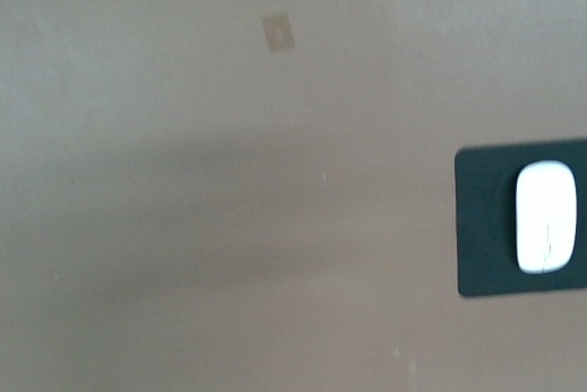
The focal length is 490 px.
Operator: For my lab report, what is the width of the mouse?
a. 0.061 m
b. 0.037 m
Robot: a
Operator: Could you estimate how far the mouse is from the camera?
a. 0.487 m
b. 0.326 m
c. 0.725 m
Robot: a
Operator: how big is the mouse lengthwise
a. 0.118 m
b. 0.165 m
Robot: a
